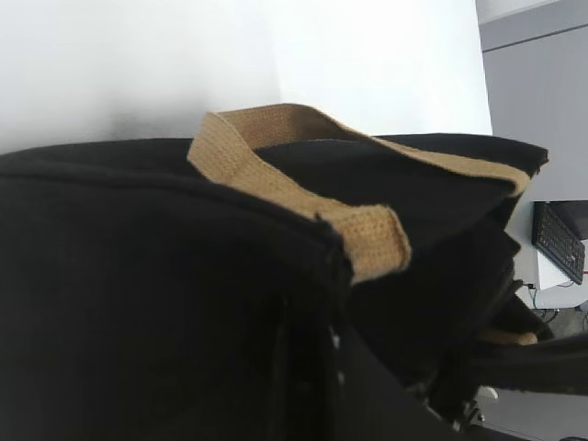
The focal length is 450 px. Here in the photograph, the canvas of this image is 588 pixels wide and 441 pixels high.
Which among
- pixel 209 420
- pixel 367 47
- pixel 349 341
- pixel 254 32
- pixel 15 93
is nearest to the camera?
pixel 209 420

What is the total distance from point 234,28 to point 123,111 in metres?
0.106

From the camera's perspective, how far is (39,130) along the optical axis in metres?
0.241

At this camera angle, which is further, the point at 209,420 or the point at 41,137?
the point at 41,137

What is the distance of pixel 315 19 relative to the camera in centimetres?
37.5

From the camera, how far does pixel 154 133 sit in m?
0.283

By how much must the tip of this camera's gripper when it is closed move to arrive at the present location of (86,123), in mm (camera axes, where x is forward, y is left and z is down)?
(136, 121, -80)

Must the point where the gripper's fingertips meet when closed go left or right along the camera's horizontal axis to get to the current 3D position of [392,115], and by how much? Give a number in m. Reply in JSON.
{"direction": "right", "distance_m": 0.092}

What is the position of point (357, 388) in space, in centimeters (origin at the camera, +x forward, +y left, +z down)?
(7.5, -1.0, 3.0)

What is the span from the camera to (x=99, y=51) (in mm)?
262

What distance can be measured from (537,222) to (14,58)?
1540mm

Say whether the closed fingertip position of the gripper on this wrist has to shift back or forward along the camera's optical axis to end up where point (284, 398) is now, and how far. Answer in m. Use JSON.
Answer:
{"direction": "back", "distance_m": 0.047}

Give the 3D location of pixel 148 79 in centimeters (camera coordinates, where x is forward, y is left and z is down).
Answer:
(28.0, 9.2, -7.9)

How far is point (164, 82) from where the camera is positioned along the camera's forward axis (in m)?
0.287

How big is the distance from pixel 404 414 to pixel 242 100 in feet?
0.935

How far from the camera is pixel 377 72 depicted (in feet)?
1.405

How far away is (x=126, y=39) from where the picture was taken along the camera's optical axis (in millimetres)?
272

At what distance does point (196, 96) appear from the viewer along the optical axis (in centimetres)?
30.1

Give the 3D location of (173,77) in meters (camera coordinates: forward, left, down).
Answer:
(0.291, 0.079, -0.084)

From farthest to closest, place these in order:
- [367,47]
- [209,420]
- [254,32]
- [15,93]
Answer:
[367,47], [254,32], [15,93], [209,420]

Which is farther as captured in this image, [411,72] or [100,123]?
[411,72]

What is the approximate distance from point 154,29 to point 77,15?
0.045m

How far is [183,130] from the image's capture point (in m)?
0.296

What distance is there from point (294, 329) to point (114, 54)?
0.763ft

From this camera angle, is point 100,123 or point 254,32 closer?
point 100,123

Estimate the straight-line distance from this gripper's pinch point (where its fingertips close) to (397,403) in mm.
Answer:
51

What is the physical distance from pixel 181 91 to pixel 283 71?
0.091 m
